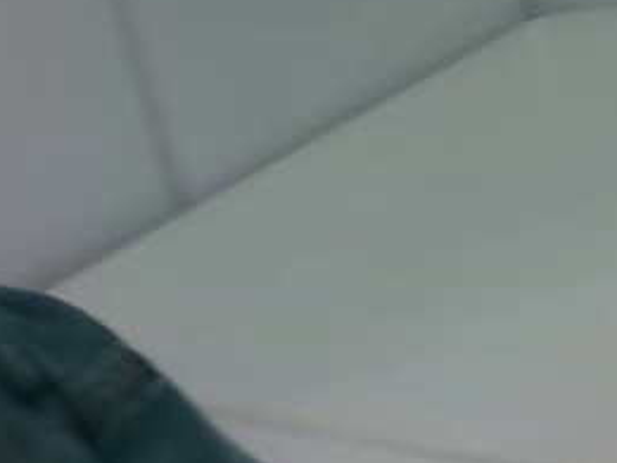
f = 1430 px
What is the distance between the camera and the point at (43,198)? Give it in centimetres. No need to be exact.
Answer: 88 cm
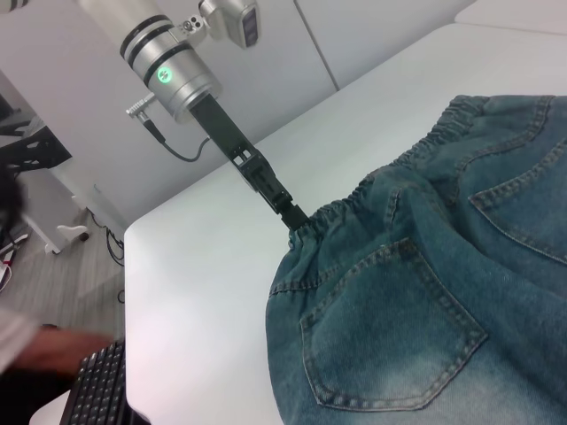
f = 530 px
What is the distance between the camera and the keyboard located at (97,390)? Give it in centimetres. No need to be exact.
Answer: 74 cm
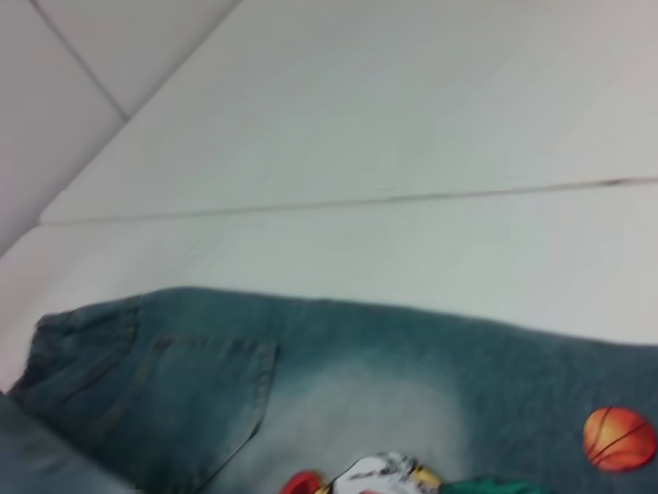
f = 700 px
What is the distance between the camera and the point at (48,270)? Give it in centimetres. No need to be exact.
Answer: 74 cm
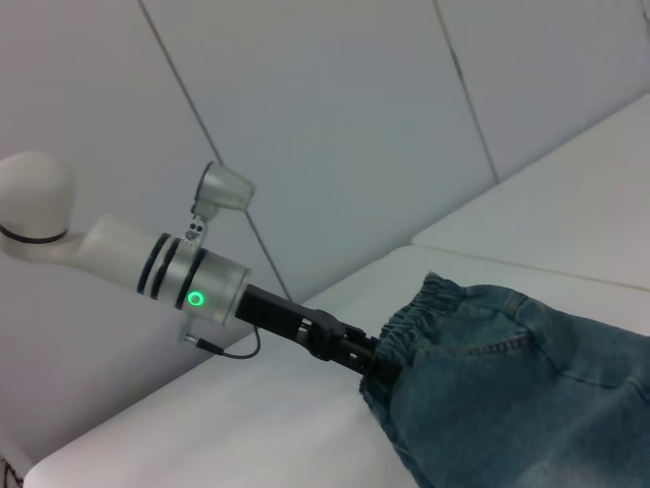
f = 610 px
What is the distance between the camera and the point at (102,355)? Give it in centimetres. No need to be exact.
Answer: 80 cm
